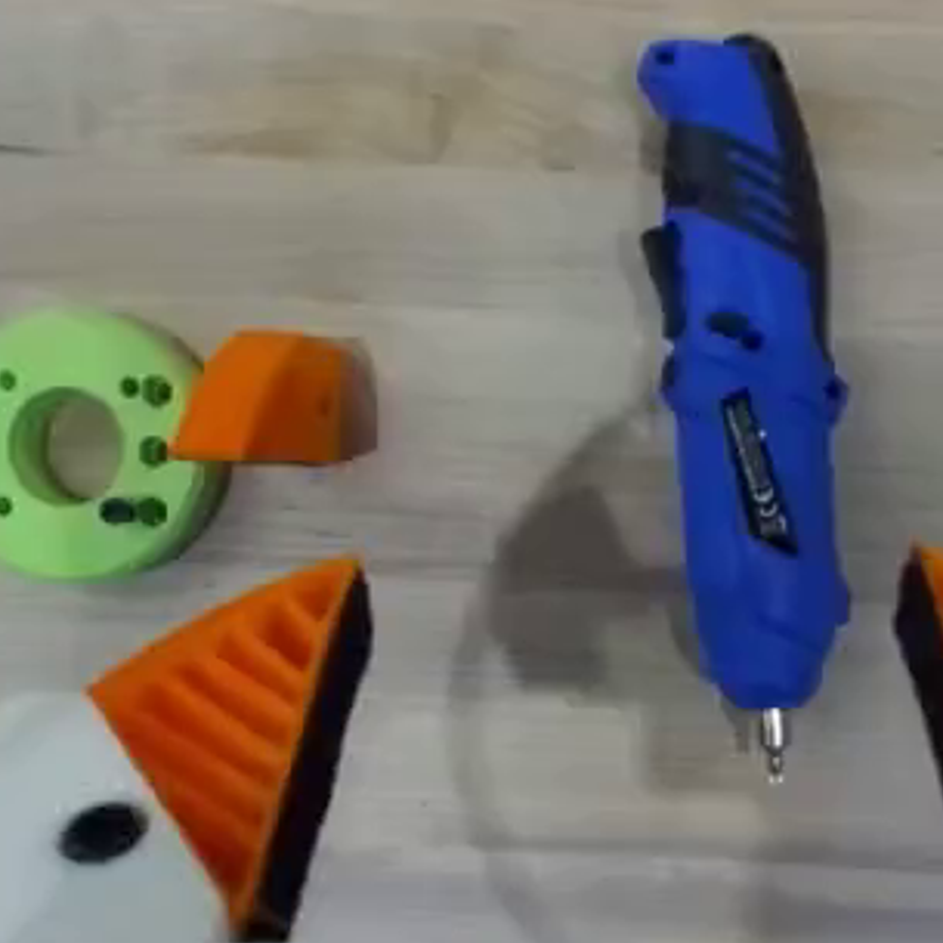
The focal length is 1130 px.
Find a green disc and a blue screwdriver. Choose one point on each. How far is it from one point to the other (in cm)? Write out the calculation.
Green disc: at (66, 350), depth ≈ 36.0 cm
Blue screwdriver: at (755, 391), depth ≈ 33.1 cm
Gap across the image ≈ 21.6 cm
Depth gap = 36.0 - 33.1 = 2.9 cm
Straight-line distance = √(gap across the image² + depth gap²) = √(21.6² + 2.9²) = 21.8 cm
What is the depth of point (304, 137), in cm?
37.4
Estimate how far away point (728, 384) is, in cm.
33.2
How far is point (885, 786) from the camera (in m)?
0.378
